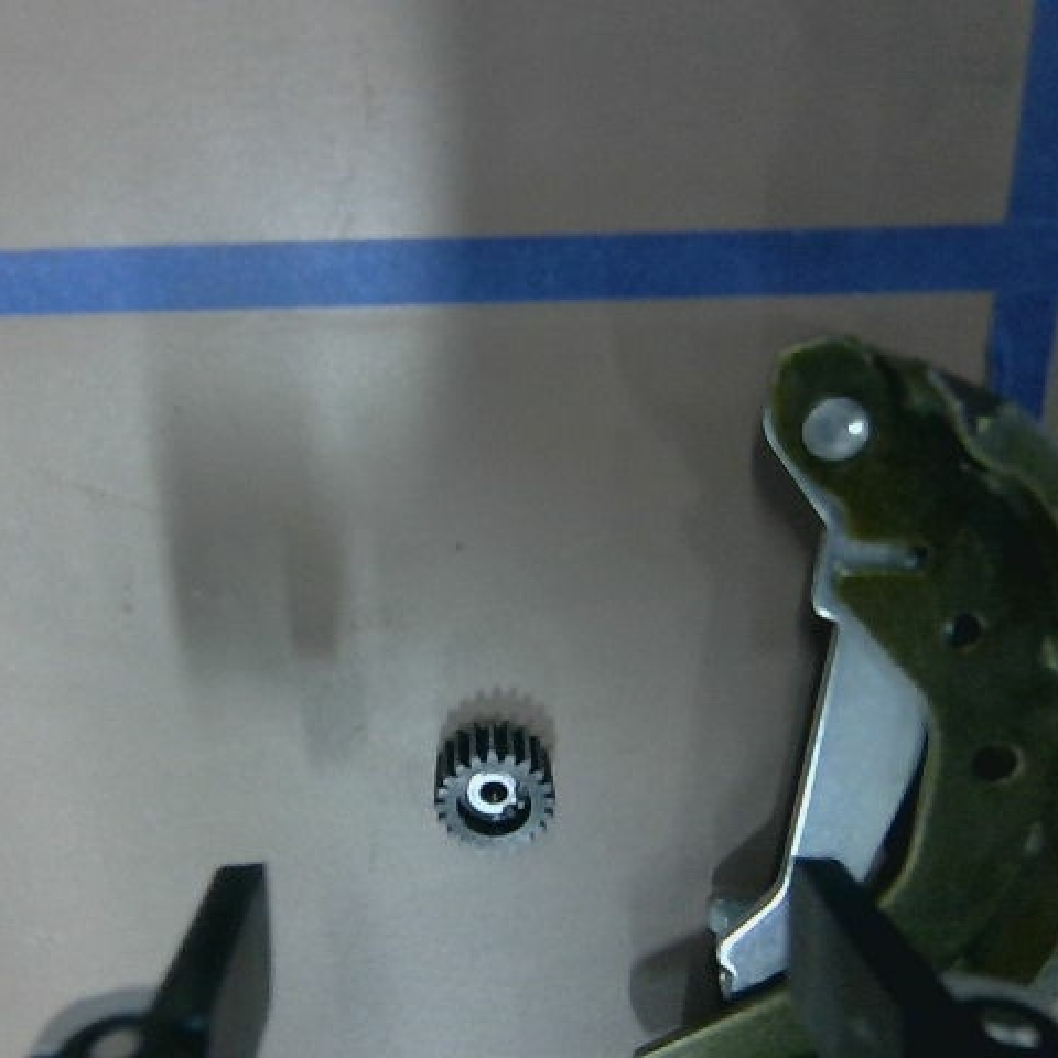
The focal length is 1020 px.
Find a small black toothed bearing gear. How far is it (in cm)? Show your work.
Pixel: (494, 794)
Edges: (494, 724), (494, 845)
Size in the image = 845 - 724 = 121 px
Real size ≈ 2.2 cm
Distance from the camera = focal length * real size / size in the image = 1020 * 2.2 / 121 = 18.5 cm
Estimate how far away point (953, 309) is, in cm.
15.6
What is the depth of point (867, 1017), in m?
0.12
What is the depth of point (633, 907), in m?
0.20
